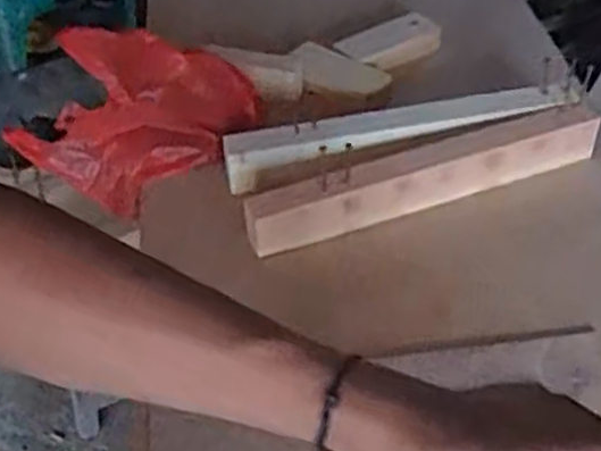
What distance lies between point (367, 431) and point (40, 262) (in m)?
0.166

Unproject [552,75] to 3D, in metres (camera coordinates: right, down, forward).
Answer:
(0.308, -0.183, 1.010)

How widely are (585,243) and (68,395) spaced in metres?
1.224

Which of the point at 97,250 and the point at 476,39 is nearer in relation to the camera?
the point at 97,250

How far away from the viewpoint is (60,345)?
0.366m

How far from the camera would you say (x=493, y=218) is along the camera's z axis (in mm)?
884

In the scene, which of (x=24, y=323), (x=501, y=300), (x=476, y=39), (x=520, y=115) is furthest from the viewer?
(x=476, y=39)

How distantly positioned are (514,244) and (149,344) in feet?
1.936

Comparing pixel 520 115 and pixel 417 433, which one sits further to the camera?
pixel 520 115

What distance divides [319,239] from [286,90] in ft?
0.878

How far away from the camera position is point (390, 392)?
34.5cm

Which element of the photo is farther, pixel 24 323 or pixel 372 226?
pixel 372 226

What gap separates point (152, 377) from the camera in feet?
1.189

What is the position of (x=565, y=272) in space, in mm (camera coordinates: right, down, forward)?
(272, 48, 844)

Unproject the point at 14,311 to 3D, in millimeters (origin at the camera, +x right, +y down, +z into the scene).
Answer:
(-131, 40, 365)

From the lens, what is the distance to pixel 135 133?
1.015 m

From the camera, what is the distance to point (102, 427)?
1.664 meters

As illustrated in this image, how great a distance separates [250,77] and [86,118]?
0.232m

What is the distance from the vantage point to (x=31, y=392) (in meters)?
1.751

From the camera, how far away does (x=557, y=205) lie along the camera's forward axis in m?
0.870

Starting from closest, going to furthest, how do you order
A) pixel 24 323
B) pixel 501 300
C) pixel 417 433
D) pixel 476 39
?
pixel 417 433 < pixel 24 323 < pixel 501 300 < pixel 476 39

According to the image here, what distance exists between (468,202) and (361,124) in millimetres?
164

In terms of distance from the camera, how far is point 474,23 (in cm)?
119.1
